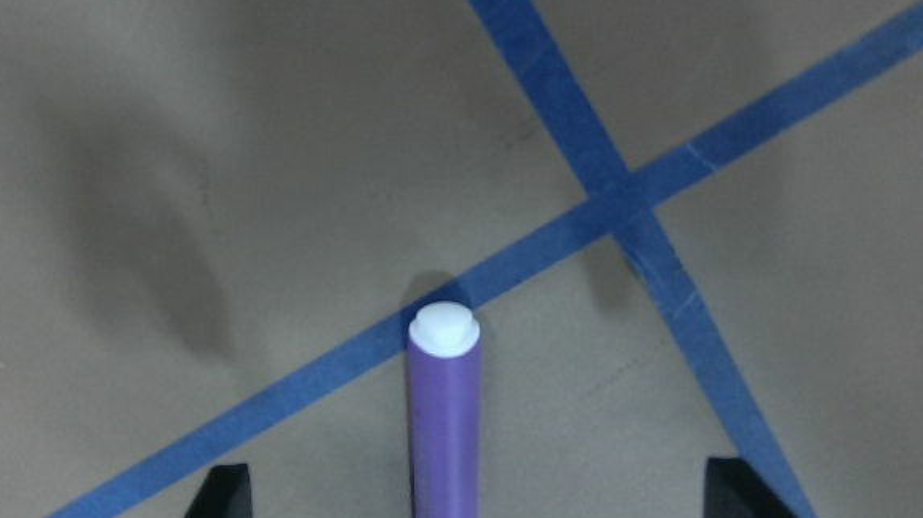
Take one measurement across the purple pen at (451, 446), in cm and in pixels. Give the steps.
Actual span ≈ 1.6 cm
Edges: (411, 446), (479, 446)
Span in the image = 479 - 411 = 68 px
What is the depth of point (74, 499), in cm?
18.0
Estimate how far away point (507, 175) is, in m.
0.15
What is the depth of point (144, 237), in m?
0.15
